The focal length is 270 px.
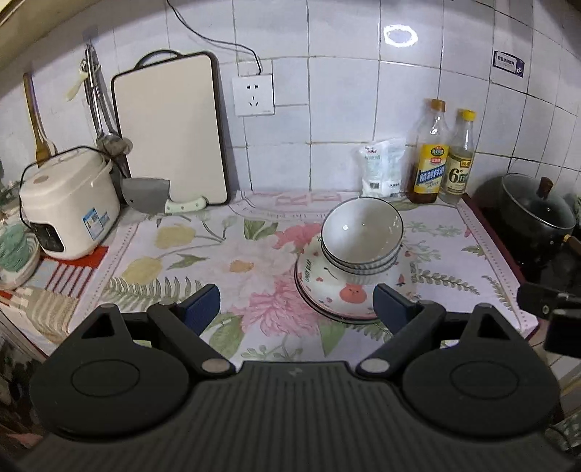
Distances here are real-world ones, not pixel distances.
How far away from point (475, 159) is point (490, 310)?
731mm

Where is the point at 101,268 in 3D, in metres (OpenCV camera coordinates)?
(-0.440, 0.100, 0.502)

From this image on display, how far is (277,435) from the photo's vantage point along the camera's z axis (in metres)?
0.039

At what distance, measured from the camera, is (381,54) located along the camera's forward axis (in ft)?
1.585

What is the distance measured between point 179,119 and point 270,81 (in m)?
0.224

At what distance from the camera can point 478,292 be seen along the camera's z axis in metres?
0.420

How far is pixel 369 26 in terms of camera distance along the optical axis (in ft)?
1.456

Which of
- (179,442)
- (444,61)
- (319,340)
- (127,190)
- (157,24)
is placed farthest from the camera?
(127,190)

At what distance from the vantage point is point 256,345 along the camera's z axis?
0.379 metres

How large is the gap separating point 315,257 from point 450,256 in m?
0.292

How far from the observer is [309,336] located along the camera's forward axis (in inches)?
15.35

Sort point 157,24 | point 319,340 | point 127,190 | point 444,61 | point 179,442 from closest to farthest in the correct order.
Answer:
point 179,442 < point 319,340 < point 157,24 < point 444,61 < point 127,190

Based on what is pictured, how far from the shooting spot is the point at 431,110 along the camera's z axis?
1.730ft

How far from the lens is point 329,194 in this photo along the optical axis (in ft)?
2.267

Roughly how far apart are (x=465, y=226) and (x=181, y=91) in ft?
2.428

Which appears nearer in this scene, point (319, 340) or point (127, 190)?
point (319, 340)

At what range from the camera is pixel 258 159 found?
65.8cm

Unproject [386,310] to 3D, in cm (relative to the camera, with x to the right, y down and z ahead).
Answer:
(4.7, 4.3, 12.7)

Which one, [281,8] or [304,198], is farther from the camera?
[304,198]

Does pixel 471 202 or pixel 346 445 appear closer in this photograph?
pixel 346 445

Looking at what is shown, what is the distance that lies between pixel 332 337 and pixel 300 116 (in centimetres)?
46.7

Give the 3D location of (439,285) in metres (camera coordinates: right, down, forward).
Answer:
(0.273, 0.113, 0.445)

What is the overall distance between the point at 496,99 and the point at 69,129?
1.207 metres
